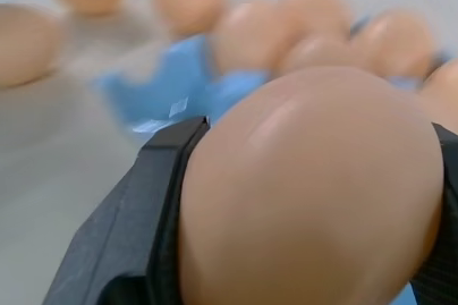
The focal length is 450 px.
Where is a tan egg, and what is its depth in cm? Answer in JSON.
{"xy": [308, 223], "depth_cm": 6.0}
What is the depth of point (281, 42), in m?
0.22
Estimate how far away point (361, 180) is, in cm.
6.2
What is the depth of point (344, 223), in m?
0.06
